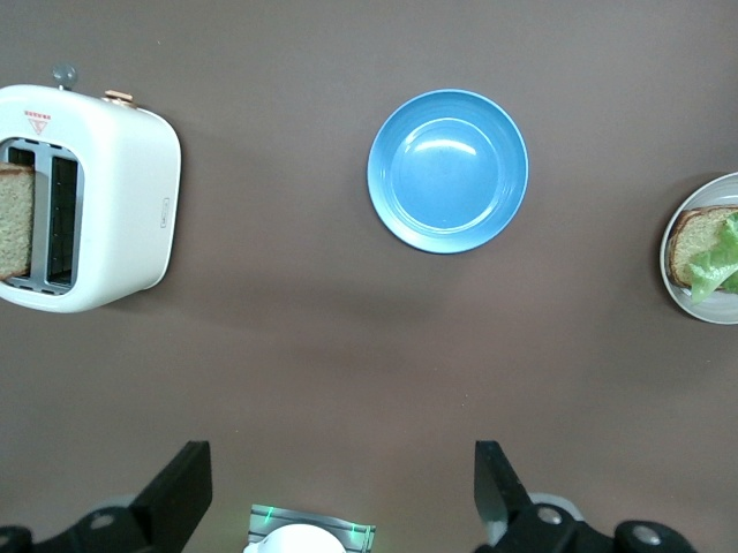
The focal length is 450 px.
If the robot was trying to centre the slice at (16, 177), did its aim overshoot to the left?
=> no
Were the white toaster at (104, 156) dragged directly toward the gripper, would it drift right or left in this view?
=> right
